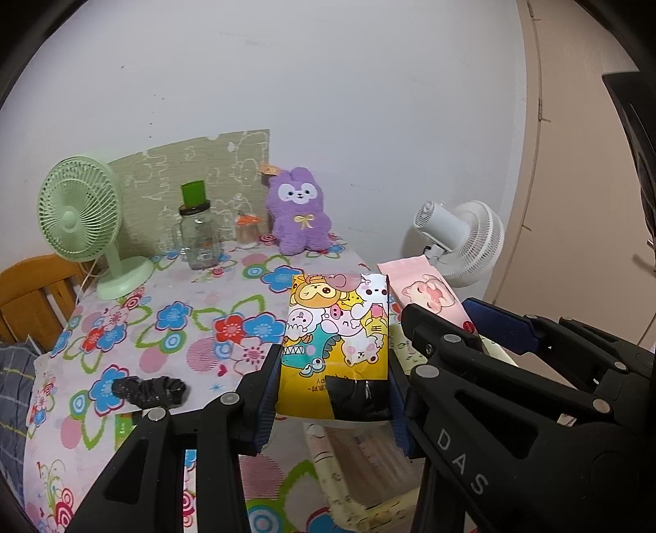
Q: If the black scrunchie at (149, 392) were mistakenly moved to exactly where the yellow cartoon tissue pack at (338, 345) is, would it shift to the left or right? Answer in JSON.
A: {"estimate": "right"}
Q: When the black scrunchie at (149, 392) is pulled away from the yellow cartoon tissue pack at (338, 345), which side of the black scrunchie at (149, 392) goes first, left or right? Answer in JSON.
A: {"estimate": "left"}
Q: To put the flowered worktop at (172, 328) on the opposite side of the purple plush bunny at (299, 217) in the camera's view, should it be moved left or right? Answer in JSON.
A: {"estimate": "right"}
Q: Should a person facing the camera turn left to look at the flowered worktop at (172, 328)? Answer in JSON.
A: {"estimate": "no"}
